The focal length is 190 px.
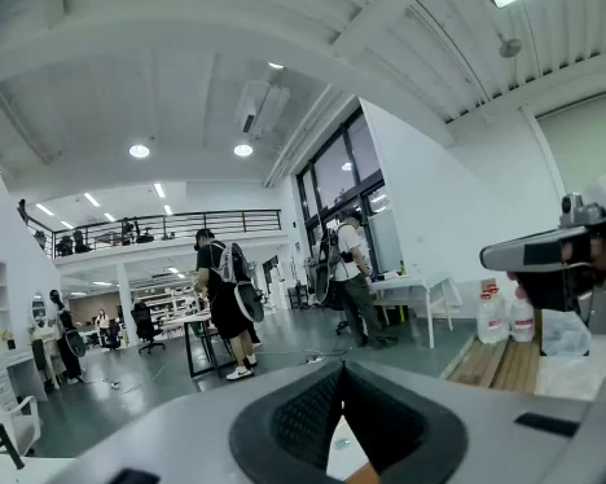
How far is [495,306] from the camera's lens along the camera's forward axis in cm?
134.9

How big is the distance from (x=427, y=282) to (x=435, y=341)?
2.628 feet

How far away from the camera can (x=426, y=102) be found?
1825 millimetres

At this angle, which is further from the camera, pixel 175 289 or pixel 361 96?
pixel 175 289

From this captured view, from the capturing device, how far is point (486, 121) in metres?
1.667

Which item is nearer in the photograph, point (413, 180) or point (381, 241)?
point (413, 180)

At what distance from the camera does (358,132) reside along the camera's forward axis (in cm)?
429.4

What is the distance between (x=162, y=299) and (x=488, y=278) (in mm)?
8882

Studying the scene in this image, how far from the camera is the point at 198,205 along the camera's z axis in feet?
21.620

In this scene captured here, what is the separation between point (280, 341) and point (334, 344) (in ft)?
3.778

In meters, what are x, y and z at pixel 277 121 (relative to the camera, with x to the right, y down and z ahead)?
(-0.808, -3.454, 5.285)

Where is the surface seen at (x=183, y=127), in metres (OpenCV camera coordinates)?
(-3.592, -3.372, 5.148)

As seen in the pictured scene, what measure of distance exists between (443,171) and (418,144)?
646 mm

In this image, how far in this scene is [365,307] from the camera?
2.083 meters

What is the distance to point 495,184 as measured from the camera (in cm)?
171.1

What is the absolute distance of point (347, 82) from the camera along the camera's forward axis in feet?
4.409

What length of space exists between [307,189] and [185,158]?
167.92 inches

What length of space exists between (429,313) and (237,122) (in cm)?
652.5

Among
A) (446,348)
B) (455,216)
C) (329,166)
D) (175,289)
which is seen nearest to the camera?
(446,348)

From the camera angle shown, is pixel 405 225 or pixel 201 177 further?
pixel 201 177

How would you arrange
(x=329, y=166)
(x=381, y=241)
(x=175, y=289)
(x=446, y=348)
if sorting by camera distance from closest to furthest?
1. (x=446, y=348)
2. (x=381, y=241)
3. (x=329, y=166)
4. (x=175, y=289)

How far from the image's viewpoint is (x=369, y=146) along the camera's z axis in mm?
4036

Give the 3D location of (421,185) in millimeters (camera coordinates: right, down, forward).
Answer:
(1824, -940, 2695)
